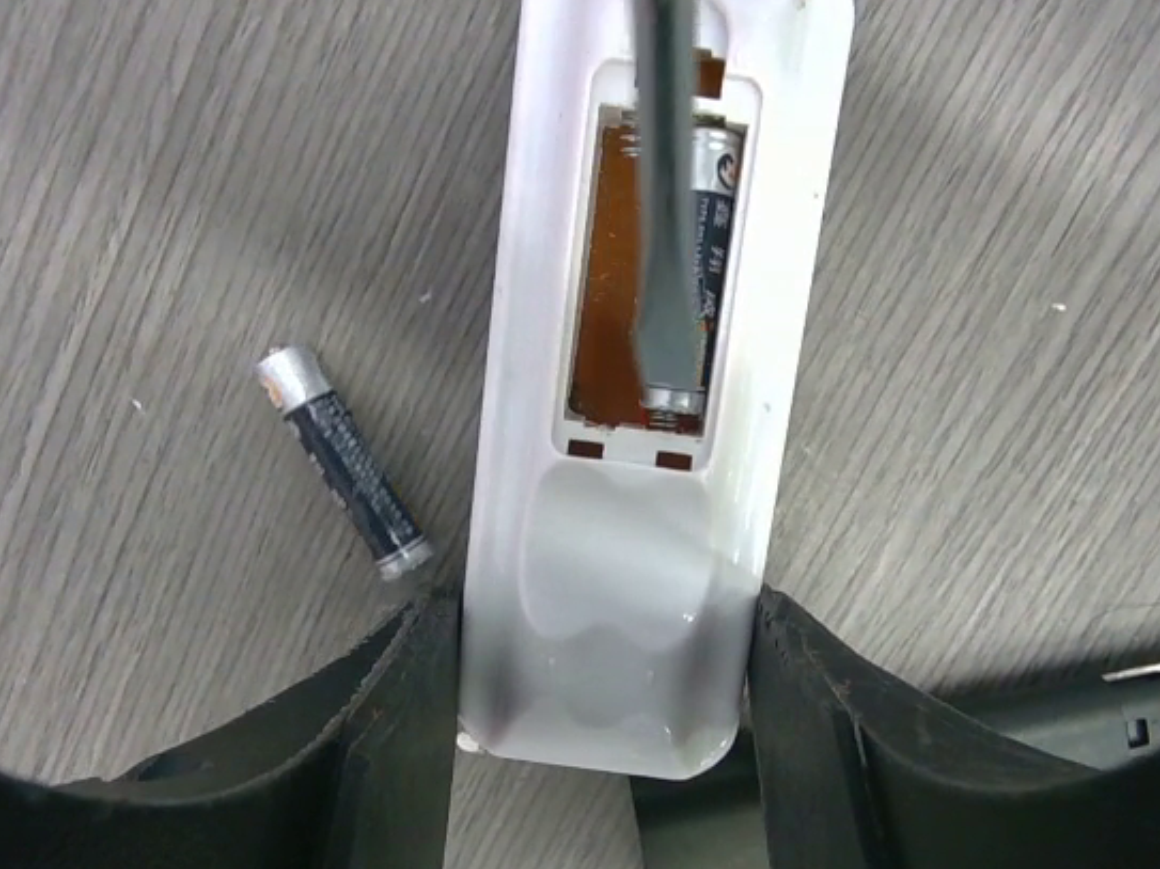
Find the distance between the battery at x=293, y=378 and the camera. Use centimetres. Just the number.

14.2

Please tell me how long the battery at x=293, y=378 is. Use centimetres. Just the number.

4.4

